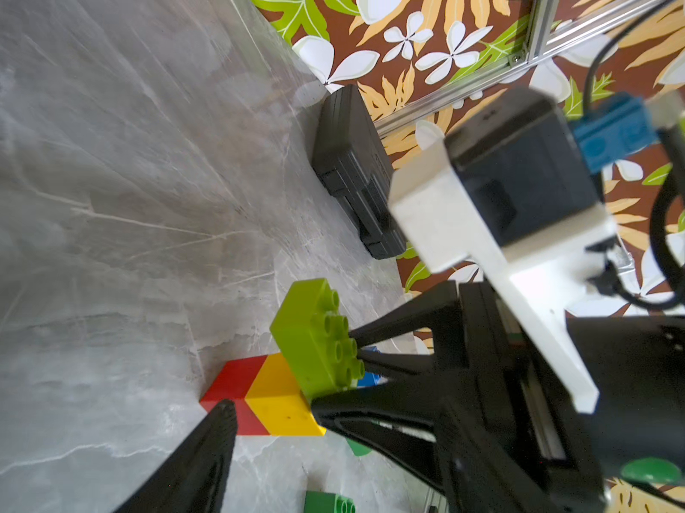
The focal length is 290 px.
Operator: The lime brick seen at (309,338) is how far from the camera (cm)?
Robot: The range from the camera to the lime brick seen at (309,338) is 12.2 centimeters.
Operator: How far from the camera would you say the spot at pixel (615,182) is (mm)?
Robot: The camera is separated from the spot at pixel (615,182) by 571 millimeters.
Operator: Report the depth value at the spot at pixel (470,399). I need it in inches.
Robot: From the viewpoint of this photo, the spot at pixel (470,399) is 4.0 inches away.
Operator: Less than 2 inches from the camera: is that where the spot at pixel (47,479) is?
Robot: nope
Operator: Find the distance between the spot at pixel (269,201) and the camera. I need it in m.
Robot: The range from the camera to the spot at pixel (269,201) is 0.294 meters.
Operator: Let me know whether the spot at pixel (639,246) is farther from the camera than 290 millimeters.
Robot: yep
